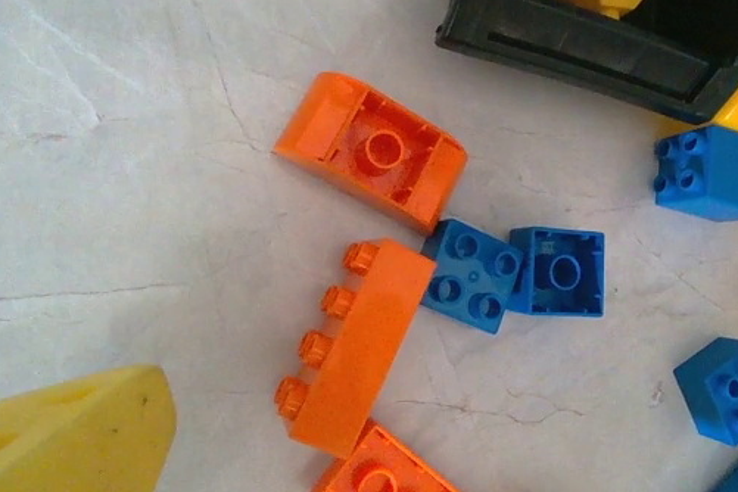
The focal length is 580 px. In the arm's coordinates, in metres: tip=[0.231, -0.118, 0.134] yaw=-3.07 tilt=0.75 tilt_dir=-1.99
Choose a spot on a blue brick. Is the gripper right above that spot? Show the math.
Blue brick: at (560, 283)
Spot straight below the gripper: (340, 345)
Offset right in the image ≈ 0.084 m
Offset up in the image ≈ 0.018 m
Image right, in the arm's axes = (cos(yaw), sin(yaw)) = (cos(-3.07), sin(-3.07)) = (-0.997, -0.072)
Image up, in the arm's axes = (-sin(yaw), cos(yaw)) = (0.072, -0.997)
Move = offset right × image right + offset up × image up = 0.084 × (-0.997, -0.072) + 0.018 × (0.072, -0.997) = (-0.082, -0.024) m
Target = tip + move = (0.231, -0.118) + (-0.082, -0.024) = (0.149, -0.142) m
Distance to move = √((-0.082)² + (-0.024)²) = 0.085 m
Lined up (within 0.02 m)? 0.085 ≥ 0.02, so no
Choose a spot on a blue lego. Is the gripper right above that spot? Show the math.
Blue lego: at (718, 174)
Spot straight below the gripper: (340, 345)
Offset right in the image ≈ 0.150 m
Offset up in the image ≈ 0.061 m
Image right, in the arm's axes = (cos(yaw), sin(yaw)) = (cos(-3.07), sin(-3.07)) = (-0.997, -0.072)
Image up, in the arm's axes = (-sin(yaw), cos(yaw)) = (0.072, -0.997)
Move = offset right × image right + offset up × image up = 0.150 × (-0.997, -0.072) + 0.061 × (0.072, -0.997) = (-0.145, -0.072) m
Target = tip + move = (0.231, -0.118) + (-0.145, -0.072) = (0.086, -0.190) m
Distance to move = √((-0.145)² + (-0.072)²) = 0.162 m
Lined up (within 0.02 m)? 0.162 ≥ 0.02, so no
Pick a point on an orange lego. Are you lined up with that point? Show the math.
Orange lego: at (348, 133)
Spot straight below the gripper: (340, 345)
Offset right in the image ≈ 0.003 m
Offset up in the image ≈ 0.068 m
Image right, in the arm's axes = (cos(yaw), sin(yaw)) = (cos(-3.07), sin(-3.07)) = (-0.997, -0.072)
Image up, in the arm's axes = (-sin(yaw), cos(yaw)) = (0.072, -0.997)
Move = offset right × image right + offset up × image up = 0.003 × (-0.997, -0.072) + 0.068 × (0.072, -0.997) = (0.002, -0.068) m
Target = tip + move = (0.231, -0.118) + (0.002, -0.068) = (0.233, -0.186) m
Distance to move = √(0.002² + (-0.068)²) = 0.068 m
Lined up (within 0.02 m)? 0.068 ≥ 0.02, so no
